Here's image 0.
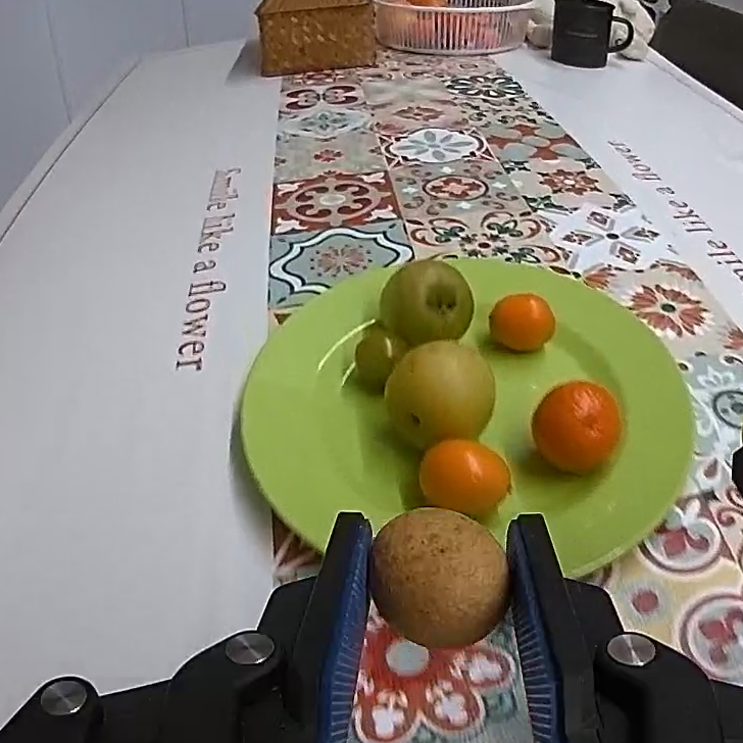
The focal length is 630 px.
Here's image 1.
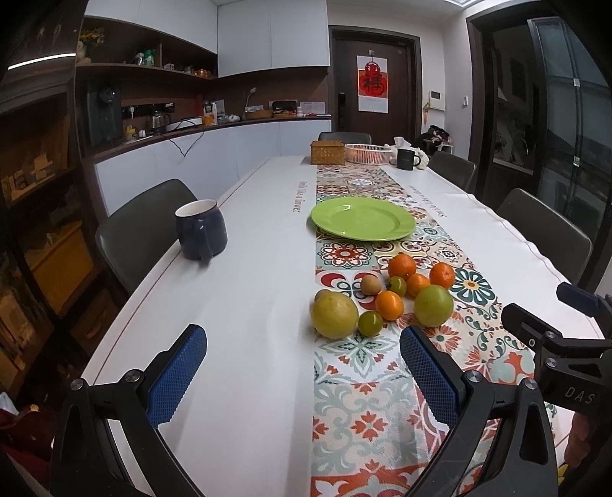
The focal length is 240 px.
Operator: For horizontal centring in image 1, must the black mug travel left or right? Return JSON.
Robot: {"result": "right"}
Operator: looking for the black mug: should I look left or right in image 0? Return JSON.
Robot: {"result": "right"}
